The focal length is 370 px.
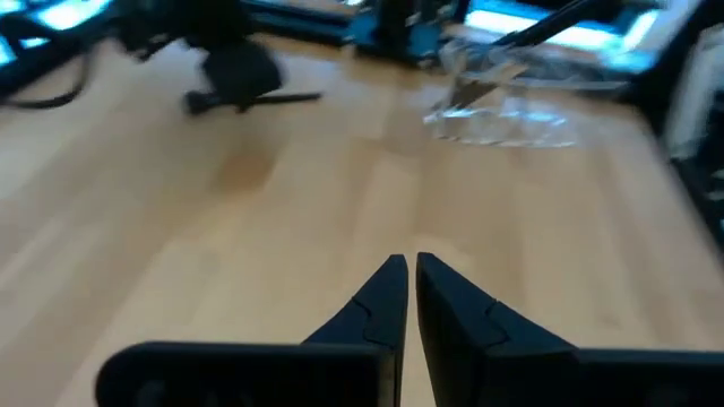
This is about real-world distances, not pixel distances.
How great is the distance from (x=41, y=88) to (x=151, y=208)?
0.759 ft

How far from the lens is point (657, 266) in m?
0.34

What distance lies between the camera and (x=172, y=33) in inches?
12.01

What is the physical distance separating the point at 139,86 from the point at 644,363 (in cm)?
50.3

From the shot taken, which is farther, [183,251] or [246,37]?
[246,37]

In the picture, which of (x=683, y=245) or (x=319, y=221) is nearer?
(x=319, y=221)

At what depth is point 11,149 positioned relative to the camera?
33.0 centimetres

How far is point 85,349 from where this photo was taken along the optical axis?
22.8 centimetres

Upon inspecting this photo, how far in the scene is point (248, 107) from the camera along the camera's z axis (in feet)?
1.37

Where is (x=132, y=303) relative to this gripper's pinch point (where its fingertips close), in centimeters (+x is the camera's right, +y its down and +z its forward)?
(-17.1, 4.7, 14.2)

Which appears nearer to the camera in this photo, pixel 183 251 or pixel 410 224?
pixel 183 251

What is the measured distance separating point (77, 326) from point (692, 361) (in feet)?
1.00

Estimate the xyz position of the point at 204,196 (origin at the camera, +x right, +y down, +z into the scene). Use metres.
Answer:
(-0.142, -0.010, 0.323)

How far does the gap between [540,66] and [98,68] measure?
499mm

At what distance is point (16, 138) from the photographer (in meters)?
0.34

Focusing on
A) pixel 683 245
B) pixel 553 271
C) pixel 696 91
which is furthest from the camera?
pixel 696 91

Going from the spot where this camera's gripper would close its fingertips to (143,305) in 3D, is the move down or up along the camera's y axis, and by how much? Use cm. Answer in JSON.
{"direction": "down", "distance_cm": 4.9}

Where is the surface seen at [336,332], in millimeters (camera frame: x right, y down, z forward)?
(-5, 21, 61)

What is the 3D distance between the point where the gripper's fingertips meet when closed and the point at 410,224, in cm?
22.4

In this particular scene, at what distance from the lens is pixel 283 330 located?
0.25 metres

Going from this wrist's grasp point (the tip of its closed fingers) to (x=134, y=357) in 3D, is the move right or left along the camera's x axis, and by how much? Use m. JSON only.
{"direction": "left", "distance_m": 0.032}

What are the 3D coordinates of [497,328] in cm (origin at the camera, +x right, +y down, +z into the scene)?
(2.3, 2.1, 6.2)

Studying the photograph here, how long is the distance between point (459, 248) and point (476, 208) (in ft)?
0.18

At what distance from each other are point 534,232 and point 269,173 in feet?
0.84

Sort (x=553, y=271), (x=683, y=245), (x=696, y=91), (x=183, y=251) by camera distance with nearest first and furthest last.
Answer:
1. (x=183, y=251)
2. (x=553, y=271)
3. (x=683, y=245)
4. (x=696, y=91)

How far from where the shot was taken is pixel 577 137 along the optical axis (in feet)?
1.51

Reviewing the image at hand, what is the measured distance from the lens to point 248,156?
36.3cm
